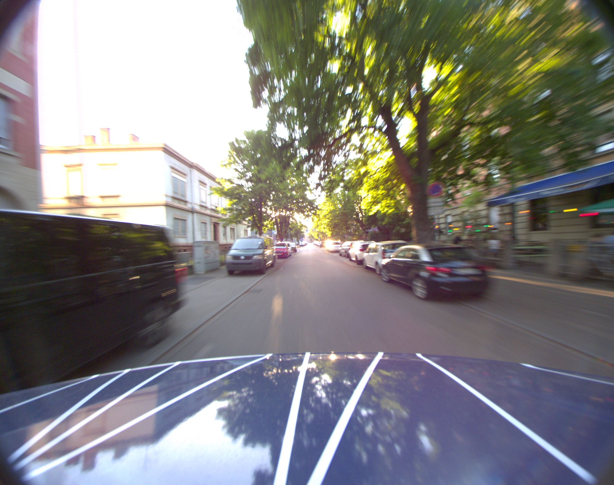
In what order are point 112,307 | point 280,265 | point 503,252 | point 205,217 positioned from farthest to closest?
point 205,217 > point 280,265 > point 503,252 > point 112,307

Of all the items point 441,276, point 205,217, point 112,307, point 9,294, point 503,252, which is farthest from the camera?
point 205,217

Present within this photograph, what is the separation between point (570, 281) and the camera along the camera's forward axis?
658cm

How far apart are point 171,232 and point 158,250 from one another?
58.0 ft

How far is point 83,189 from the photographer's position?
1789 centimetres

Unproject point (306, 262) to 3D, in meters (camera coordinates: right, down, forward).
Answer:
(-0.16, 1.39, 17.37)

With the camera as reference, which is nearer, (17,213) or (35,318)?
(35,318)

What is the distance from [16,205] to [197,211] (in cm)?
1343

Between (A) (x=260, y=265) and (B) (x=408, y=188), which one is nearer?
(B) (x=408, y=188)

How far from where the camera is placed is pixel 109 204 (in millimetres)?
17837

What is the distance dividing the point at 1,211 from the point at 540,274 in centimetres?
2088

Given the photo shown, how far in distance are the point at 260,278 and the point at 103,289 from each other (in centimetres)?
790

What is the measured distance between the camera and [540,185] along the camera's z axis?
1312cm

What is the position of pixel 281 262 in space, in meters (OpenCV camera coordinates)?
(-2.28, 1.43, 18.00)

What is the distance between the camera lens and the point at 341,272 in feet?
37.3

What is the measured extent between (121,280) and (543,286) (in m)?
10.4

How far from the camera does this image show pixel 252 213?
663 inches

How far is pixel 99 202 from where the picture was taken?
58.9 feet

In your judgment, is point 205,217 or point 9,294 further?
point 205,217

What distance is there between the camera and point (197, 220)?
2256 cm

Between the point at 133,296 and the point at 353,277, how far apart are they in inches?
324

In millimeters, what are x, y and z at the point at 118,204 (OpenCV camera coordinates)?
(-15664, -3316, 17823)

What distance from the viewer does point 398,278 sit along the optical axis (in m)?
6.86
